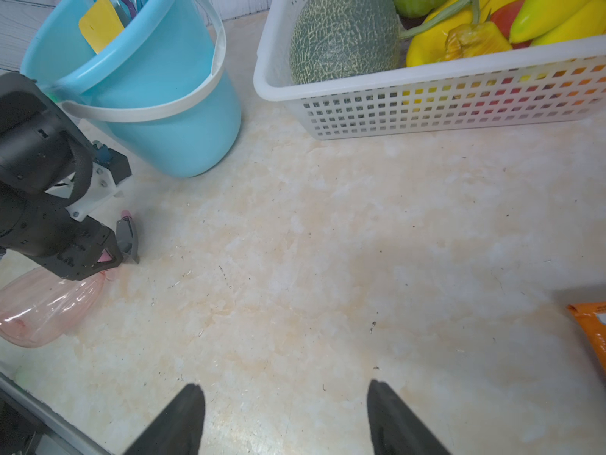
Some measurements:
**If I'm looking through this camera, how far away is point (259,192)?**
Looks like 13.4 inches.

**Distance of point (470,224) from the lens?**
10.0 inches or so.

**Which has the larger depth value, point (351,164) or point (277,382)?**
Point (351,164), I'd say.

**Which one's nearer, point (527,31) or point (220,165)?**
Point (527,31), it seems.

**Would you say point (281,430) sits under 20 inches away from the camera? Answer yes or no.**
Yes

